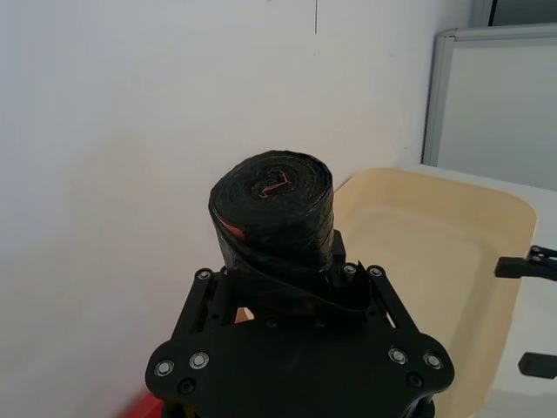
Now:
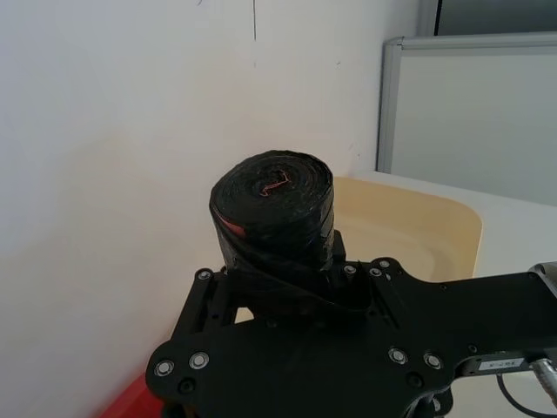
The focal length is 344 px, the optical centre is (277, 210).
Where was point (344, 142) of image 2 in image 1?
[391, 135]
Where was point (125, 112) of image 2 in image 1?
[203, 102]
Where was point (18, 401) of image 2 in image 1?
[112, 347]
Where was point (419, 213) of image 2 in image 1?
[468, 206]
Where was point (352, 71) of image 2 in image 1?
[402, 64]
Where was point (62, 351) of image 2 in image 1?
[144, 309]
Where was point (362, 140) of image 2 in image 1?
[409, 133]
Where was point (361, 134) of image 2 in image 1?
[408, 127]
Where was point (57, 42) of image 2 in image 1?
[155, 40]
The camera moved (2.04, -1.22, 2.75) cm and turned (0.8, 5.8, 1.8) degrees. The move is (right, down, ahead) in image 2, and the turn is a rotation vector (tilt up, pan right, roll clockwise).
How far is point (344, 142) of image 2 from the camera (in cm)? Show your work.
Same point in image 1: (391, 135)
Lens distortion: small
Corrected for the turn = (391, 135) rotated by (-0.8, -5.8, -1.8) degrees = (351, 139)
Disparity in x = 351 - 344 = 7 px, too small to triangulate
Depth by eye ≈ 64.4 cm
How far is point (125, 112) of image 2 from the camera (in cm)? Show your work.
Same point in image 1: (203, 102)
Lens distortion: small
Corrected for the turn = (203, 102) rotated by (-0.8, -5.8, -1.8) degrees = (163, 107)
Disparity in x = 163 - 125 = 38 px
Pixels from centre = 163 - 277 = -114 px
Depth = (focal length · move right - pixels from centre · move ahead) / disparity = (344 · 2.04 - (-114) · 2.75) / 38 = (701.76 - (-313.5)) / 38 = 1015.26 / 38 = 26.7 cm
